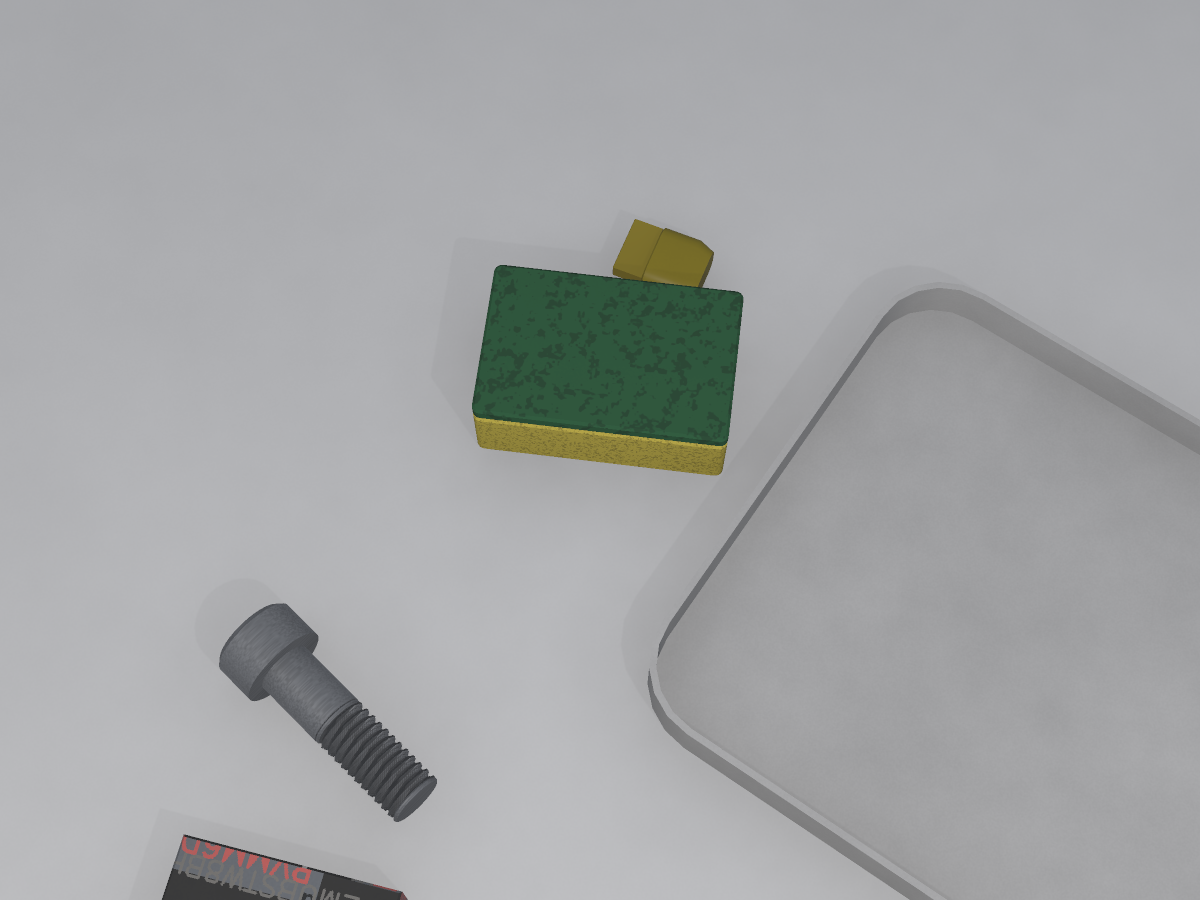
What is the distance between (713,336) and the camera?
632mm

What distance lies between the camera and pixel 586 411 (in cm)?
62.1

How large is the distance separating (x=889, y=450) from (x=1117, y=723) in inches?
4.84

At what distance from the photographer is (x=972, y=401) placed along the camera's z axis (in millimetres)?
658

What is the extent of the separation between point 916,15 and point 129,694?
400 mm

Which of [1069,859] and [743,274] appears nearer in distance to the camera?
[1069,859]

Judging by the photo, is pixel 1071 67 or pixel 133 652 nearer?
pixel 133 652

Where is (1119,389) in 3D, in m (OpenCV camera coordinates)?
(0.186, -0.022, 0.647)

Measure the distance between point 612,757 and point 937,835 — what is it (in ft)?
0.365

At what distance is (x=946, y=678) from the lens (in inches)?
24.40

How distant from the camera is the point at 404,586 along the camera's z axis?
635mm

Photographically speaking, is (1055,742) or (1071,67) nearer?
(1055,742)

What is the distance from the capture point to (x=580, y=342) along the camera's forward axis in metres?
0.631

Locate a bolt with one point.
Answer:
(322,706)

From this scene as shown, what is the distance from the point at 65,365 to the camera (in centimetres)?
66.6

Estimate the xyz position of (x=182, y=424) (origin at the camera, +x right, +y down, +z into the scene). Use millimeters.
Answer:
(-152, -9, 657)

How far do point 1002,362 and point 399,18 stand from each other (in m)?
0.274

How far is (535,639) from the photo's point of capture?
62.8 cm
